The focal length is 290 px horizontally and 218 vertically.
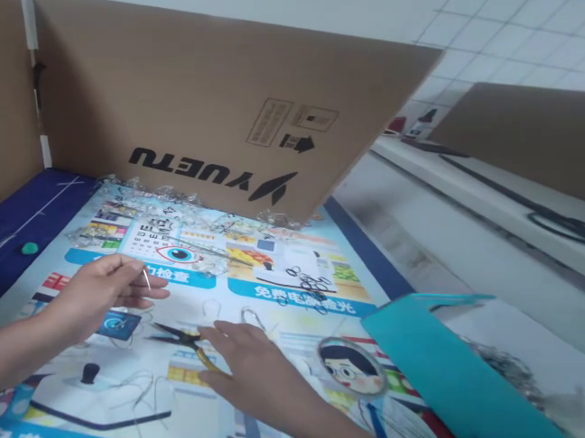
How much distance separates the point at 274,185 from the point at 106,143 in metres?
0.391

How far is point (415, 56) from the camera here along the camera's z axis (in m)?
0.508

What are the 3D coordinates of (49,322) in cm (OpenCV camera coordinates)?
(-18.6, 11.7, 18.4)

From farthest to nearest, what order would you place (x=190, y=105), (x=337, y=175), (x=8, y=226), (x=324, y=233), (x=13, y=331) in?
(x=324, y=233)
(x=337, y=175)
(x=190, y=105)
(x=8, y=226)
(x=13, y=331)

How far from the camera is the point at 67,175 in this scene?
55.7 cm

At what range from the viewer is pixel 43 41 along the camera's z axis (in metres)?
0.365

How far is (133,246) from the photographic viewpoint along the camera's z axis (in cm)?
45.1

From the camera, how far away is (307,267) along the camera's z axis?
23.96 inches

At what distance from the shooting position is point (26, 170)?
0.458m

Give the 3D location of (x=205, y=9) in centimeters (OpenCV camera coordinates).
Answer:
(-19.5, -71.5, 66.9)

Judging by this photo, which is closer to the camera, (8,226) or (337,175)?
(8,226)

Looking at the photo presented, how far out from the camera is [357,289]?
61.5cm

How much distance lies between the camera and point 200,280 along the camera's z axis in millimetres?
453

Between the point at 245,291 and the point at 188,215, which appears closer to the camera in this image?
the point at 245,291

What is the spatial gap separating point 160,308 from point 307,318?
0.222 meters

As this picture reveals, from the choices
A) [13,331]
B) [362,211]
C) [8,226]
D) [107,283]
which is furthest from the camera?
[362,211]

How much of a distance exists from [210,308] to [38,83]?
0.664 metres

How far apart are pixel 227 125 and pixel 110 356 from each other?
520mm

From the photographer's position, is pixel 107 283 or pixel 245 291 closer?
pixel 107 283

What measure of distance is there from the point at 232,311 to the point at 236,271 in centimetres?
9.7

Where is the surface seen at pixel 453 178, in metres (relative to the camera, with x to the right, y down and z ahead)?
(0.317, -0.120, 0.819)

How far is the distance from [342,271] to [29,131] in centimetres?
76.5

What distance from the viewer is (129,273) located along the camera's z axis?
10.17 inches
